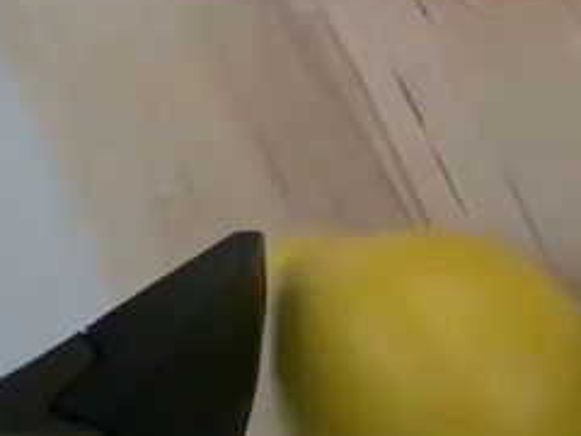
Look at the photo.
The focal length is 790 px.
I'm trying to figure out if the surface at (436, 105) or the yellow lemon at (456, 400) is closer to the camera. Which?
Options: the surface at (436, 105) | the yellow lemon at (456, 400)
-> the yellow lemon at (456, 400)
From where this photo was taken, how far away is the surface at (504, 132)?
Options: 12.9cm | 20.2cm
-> 12.9cm
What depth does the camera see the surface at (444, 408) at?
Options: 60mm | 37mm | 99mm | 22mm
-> 99mm
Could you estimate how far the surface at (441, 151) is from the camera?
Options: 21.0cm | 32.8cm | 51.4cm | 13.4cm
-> 13.4cm
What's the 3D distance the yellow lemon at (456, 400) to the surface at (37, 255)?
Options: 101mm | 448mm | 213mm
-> 101mm
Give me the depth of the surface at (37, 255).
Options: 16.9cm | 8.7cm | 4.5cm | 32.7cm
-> 16.9cm
